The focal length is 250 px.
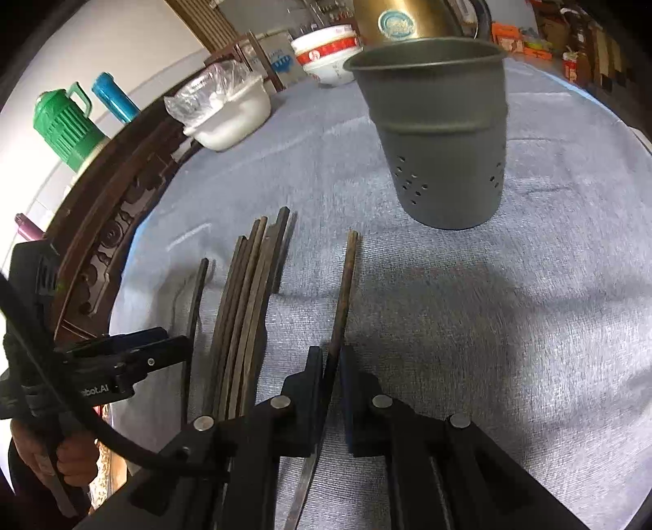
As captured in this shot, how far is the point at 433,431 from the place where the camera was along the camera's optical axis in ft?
0.217

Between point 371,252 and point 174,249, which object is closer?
point 371,252

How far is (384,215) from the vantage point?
0.164m

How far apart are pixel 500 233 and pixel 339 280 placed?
0.105 m

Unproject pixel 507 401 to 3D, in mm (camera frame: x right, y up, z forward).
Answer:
(82, -52, 85)

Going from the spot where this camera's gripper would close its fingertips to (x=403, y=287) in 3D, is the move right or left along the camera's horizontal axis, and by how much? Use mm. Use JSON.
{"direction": "right", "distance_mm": 39}

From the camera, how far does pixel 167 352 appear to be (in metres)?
0.145

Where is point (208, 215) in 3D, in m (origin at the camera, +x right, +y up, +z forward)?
(-0.150, 0.089, 0.276)

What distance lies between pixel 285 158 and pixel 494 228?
0.774 feet

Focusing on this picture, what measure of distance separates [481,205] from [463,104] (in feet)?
0.209

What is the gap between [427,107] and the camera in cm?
7.4

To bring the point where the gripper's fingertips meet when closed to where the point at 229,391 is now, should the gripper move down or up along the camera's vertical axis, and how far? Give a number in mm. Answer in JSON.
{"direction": "down", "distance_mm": 29}

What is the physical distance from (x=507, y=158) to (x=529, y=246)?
87 mm

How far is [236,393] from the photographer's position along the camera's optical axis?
13.5 cm

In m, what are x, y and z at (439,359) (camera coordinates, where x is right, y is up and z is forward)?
(0.053, -0.034, 0.110)

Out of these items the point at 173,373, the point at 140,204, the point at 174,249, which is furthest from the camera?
the point at 140,204

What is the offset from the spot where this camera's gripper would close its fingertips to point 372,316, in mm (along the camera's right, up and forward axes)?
(22, 21, 5)

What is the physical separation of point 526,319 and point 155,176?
0.684 m

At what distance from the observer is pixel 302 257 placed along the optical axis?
175mm

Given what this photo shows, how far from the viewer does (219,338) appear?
0.518ft

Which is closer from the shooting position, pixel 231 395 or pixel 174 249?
pixel 231 395

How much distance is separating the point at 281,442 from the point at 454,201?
13.4 centimetres

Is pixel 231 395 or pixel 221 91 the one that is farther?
pixel 221 91

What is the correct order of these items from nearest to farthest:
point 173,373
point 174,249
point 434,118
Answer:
1. point 434,118
2. point 173,373
3. point 174,249

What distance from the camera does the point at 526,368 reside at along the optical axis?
8.7 cm

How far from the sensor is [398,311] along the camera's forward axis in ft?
0.425

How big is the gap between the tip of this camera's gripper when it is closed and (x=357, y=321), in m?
0.024
